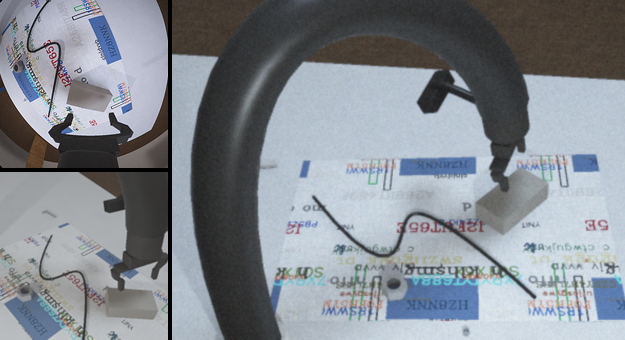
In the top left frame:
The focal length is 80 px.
the nut at (16, 68) L/R of the jaws - left
fingertip plane to the nut at (16, 68) - 4 cm
tool-frame up/down offset to the nut at (16, 68) - 10 cm up
hand move to the block - 1 cm to the left, 2 cm up, 5 cm forward
